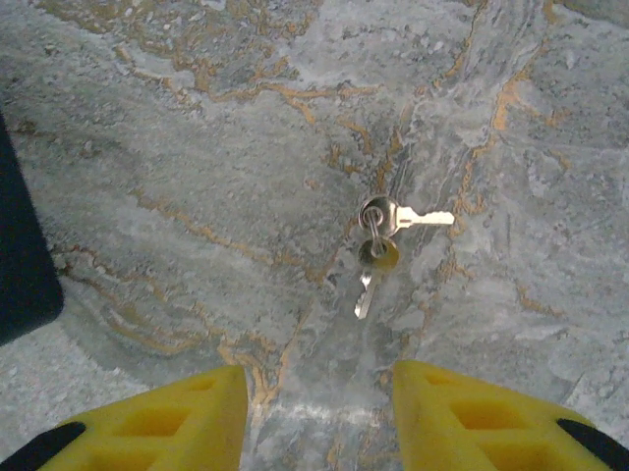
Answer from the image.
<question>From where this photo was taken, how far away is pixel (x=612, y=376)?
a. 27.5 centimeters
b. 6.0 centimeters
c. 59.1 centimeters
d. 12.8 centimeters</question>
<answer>d</answer>
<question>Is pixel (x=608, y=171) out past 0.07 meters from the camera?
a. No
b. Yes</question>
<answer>b</answer>
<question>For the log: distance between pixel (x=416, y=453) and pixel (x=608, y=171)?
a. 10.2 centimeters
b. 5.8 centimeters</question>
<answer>a</answer>
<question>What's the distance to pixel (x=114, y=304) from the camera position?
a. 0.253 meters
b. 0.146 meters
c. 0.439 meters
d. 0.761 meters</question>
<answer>b</answer>
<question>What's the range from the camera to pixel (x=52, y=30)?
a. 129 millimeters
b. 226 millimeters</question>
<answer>a</answer>
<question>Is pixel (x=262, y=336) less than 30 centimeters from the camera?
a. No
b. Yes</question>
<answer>b</answer>
